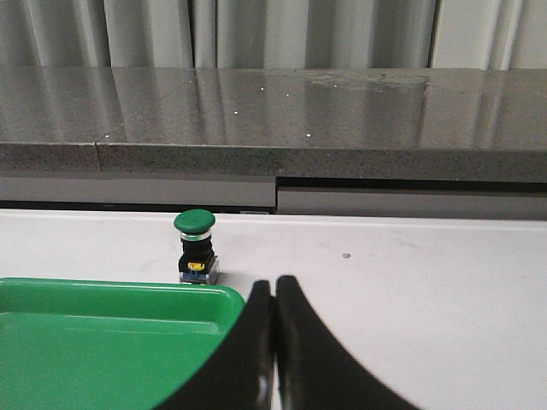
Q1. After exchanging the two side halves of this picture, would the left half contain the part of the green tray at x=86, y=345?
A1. No.

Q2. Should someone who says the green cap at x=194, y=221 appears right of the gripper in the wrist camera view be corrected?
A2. Yes.

